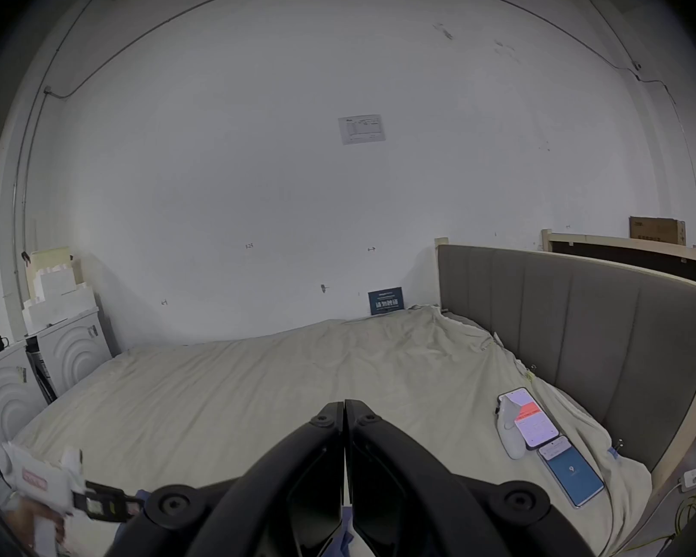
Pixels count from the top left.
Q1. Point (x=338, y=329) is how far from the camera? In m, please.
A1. around 1.09m

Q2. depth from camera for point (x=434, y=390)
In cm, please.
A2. around 53cm

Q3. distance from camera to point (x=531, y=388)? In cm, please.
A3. around 42cm

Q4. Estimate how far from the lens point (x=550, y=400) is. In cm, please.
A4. around 35cm

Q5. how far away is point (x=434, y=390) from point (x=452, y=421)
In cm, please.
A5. around 12cm

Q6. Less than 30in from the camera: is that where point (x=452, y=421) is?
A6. yes

